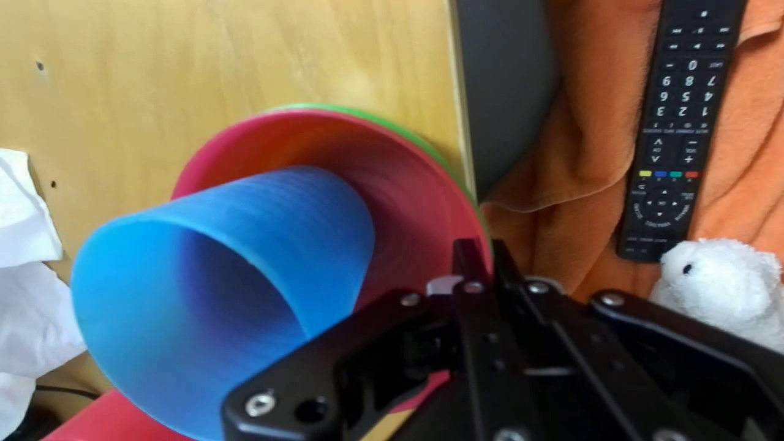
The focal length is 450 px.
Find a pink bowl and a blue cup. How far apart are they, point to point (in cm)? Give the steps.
Pink bowl: at (417, 201), depth ≈ 20.2 cm
Blue cup: at (318, 214), depth ≈ 16.9 cm
Gap in the image plane ≈ 3.9 cm
Depth gap = 20.2 − 16.9 = 3.3 cm
Distance = √(gap in the image plane² + depth gap²) = √(3.9² + 3.3²) = 5.1 cm
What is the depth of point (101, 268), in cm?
15.0
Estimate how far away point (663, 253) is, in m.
0.358
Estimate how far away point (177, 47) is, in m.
0.194
